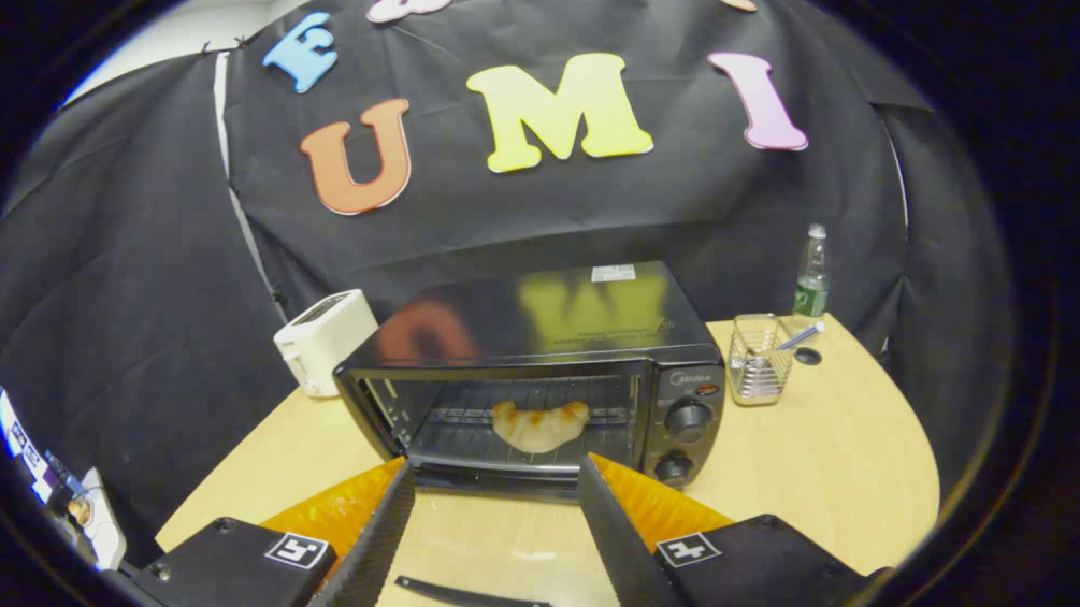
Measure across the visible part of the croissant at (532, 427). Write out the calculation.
Real size: about 9.4 cm
Opposite edges: (492, 427), (584, 427)
Size in pixels = 584 - 492 = 92 px
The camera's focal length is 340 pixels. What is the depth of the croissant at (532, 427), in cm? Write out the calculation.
Depth = focal length * real size / size in pixels = 340 * 9.4 / 92 = 34.7 cm
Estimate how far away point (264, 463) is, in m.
0.44
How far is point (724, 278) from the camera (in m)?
0.64
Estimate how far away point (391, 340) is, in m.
0.32
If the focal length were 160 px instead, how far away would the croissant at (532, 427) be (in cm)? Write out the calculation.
Depth = focal length * real size / size in pixels = 160 * 9.4 / 92 = 16.3 cm
